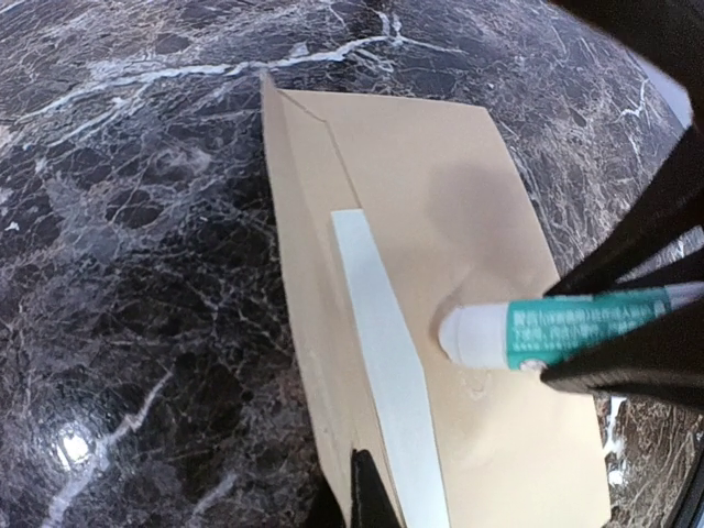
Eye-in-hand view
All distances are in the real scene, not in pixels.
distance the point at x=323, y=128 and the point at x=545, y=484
Close to 169 millimetres.
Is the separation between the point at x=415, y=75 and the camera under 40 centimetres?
yes
